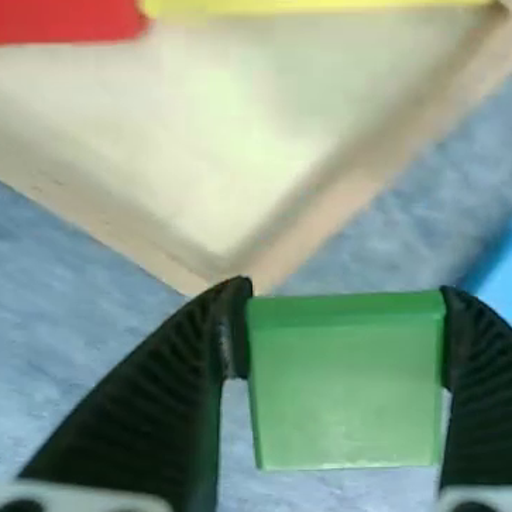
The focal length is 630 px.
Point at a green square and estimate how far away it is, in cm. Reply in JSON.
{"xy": [343, 384], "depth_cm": 11.1}
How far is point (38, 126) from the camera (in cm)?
15.5
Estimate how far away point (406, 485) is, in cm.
22.7
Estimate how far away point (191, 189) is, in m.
0.162
